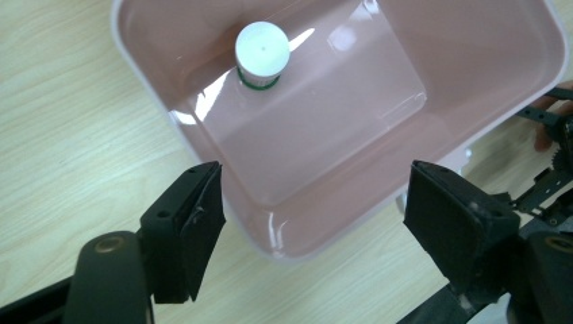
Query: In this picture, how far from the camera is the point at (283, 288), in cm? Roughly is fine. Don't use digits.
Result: twenty-eight centimetres
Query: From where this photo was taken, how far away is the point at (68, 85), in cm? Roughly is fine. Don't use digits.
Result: twenty-four centimetres
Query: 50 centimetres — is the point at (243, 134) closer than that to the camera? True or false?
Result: true
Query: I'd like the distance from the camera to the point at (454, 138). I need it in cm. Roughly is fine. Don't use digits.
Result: eighteen centimetres
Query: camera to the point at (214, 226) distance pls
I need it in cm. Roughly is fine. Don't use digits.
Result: nine centimetres
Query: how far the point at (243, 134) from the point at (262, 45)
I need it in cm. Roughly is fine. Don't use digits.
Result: eight centimetres
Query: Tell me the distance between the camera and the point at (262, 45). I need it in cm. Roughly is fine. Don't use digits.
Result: twenty-one centimetres
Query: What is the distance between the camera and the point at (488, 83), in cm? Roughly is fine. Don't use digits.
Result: twenty-two centimetres
